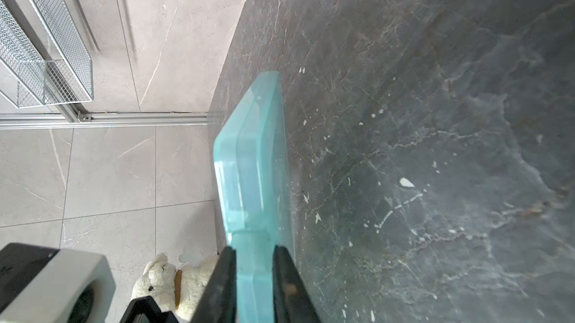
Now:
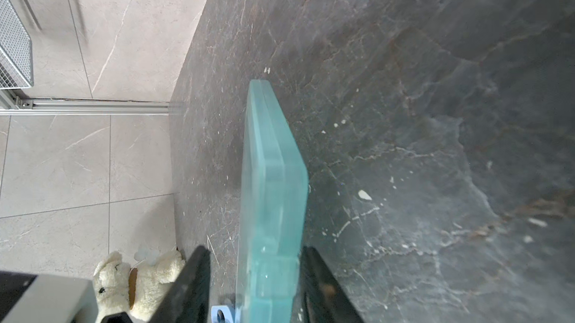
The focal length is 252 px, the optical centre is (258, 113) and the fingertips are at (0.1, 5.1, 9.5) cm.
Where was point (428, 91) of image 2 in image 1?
[468, 71]
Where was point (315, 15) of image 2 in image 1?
[348, 12]
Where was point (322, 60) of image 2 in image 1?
[356, 54]
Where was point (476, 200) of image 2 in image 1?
[527, 177]
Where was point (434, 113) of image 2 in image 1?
[475, 92]
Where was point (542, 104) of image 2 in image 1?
out of view
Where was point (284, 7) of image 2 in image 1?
[317, 8]
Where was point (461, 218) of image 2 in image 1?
[512, 196]
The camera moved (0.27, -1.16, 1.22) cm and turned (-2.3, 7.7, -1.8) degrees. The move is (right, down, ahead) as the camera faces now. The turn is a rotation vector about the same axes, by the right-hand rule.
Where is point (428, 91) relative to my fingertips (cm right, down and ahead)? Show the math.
Same point in image 1: (468, 71)
Lens distortion: small
With the camera's turn undone = (468, 71) rotated by (2.3, -7.7, 1.8) degrees = (418, 71)
Parallax in y = 71 - 91 = -20 px
Pixels from centre = 71 - 113 = -42 px
Depth = (focal length * move down - pixels from centre * move ahead) / parallax = (252 * (-1.16) - (-42) * 1.22) / (-20) = (-292.32 - (-51.24)) / (-20) = -241.08 / (-20) = 12.1 cm
Right of the camera = (x - centre x) * depth / focal length = (428 - 258) * 12.1 / 252 = 8.2 cm
Down from the camera = (y - centre y) * depth / focal length = (91 - 113) * 12.1 / 252 = -1.1 cm
From the fingertips = (right, down, depth) - fingertips = (8.2, -1.1, 12.1) - (0.1, 5.1, 9.5) = (8.1, -6.2, 2.6) cm
Between the fingers? no
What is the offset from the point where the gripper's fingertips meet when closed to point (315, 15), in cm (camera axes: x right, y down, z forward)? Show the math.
Same point in image 1: (348, 12)
Lens distortion: small
With the camera's turn undone = (348, 12) rotated by (2.3, -7.7, 1.8) degrees = (316, 7)
Parallax in y = 7 - 15 = -8 px, too small to triangulate
Estimated depth ~ 20.0 cm
Right of the camera ~ 4.6 cm
Down from the camera ~ -7.2 cm
From the fingertips = (right, down, depth) - fingertips = (4.6, -7.2, 20.0) - (0.1, 5.1, 9.5) = (4.5, -12.3, 10.5) cm
Between the fingers? no
